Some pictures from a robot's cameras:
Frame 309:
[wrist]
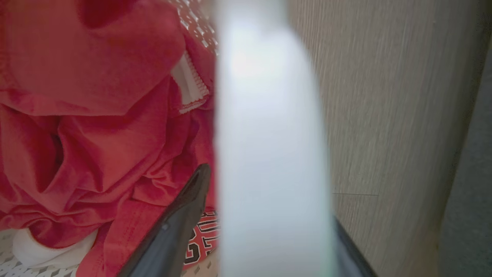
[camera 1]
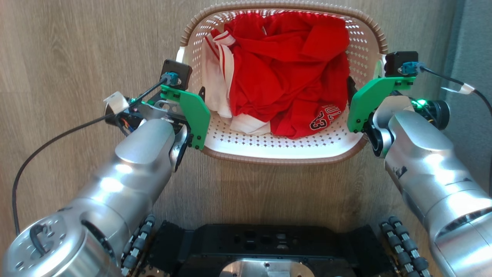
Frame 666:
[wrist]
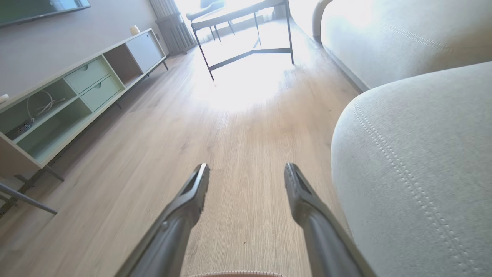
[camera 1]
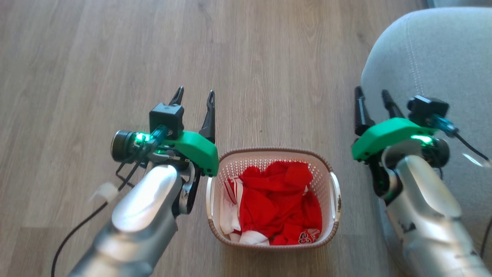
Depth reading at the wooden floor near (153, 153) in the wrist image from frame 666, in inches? roughly 42.4 inches
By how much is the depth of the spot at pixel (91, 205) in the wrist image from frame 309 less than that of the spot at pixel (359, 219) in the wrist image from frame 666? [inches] 8.1 inches
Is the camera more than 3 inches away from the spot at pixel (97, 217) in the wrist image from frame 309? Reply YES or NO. YES
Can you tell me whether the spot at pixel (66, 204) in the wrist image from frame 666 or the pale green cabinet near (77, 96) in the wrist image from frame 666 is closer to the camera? the spot at pixel (66, 204) in the wrist image from frame 666
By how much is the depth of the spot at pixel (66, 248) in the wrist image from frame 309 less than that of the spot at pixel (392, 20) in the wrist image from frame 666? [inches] 18.7 inches
